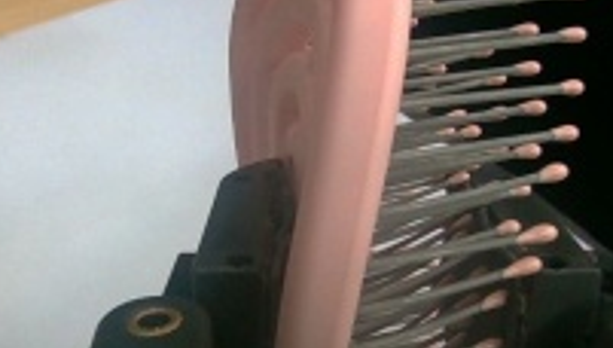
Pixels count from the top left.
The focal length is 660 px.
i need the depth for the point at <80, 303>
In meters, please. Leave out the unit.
0.326
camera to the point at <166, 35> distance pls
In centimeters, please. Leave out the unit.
50.2
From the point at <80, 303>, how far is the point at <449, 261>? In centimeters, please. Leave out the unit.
27.9
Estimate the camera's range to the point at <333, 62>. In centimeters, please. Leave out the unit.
6.9
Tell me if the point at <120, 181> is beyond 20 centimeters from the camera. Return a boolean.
true
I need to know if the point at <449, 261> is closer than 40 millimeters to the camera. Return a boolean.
false
